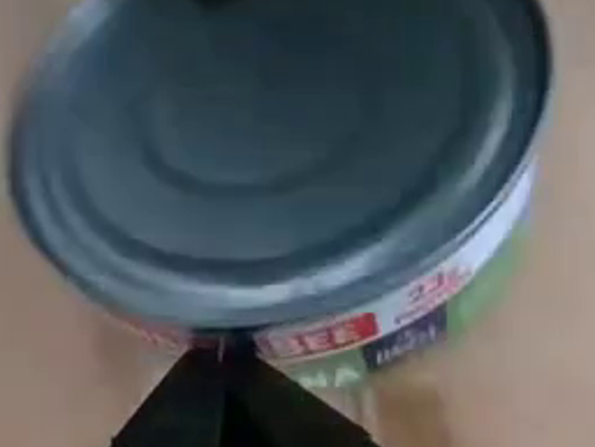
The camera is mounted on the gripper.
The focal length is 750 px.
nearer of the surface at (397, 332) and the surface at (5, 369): The surface at (397, 332)
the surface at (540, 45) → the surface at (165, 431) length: 78 mm
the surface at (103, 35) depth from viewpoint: 132 mm
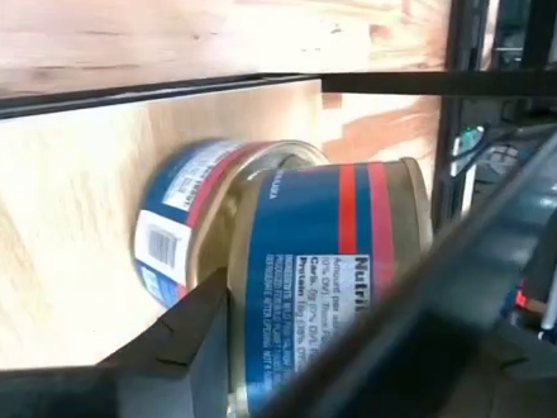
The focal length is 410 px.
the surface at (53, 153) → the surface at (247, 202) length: 73 mm
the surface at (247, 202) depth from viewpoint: 99 mm
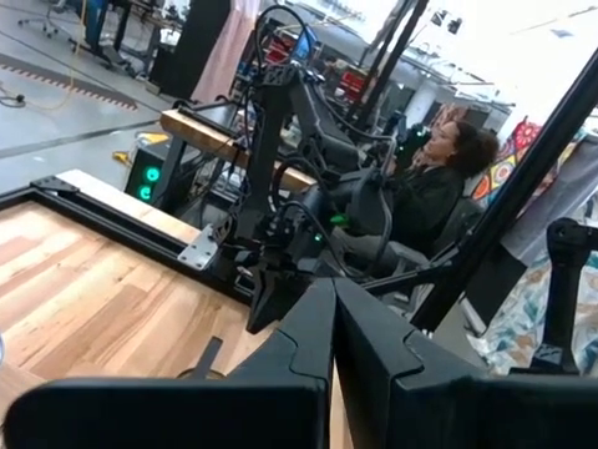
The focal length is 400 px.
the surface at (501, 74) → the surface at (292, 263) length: 4403 mm
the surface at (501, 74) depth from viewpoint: 4045 mm
